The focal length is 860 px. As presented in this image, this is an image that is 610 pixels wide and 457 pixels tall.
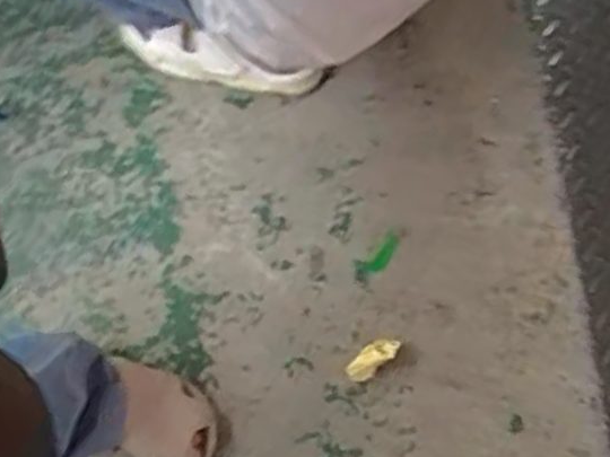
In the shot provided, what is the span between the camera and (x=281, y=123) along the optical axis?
116.5cm

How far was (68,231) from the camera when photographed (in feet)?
3.725

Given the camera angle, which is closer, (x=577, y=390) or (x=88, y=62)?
(x=577, y=390)

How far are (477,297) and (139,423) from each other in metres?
0.442

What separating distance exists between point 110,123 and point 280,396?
42.4 cm

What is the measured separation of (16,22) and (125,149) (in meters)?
0.246

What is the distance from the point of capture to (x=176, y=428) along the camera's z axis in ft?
3.440

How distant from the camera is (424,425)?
1.036m

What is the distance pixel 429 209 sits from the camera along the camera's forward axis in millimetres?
1082

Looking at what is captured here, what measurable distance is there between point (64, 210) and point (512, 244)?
0.578 m

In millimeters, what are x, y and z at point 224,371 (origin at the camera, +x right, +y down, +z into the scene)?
(-100, 179, 1081)

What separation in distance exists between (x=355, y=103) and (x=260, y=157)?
14.4 centimetres

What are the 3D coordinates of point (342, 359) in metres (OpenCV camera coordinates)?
(0.047, 0.162, 1.060)

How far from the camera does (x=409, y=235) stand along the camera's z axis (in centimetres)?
107.4

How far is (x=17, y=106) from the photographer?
118.1cm

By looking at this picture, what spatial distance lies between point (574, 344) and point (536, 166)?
235 mm

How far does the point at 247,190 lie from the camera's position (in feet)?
3.722

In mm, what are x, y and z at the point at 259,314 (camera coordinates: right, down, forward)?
(-57, 109, 1093)

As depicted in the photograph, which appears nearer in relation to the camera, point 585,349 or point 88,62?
point 585,349

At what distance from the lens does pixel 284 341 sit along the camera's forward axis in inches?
42.51
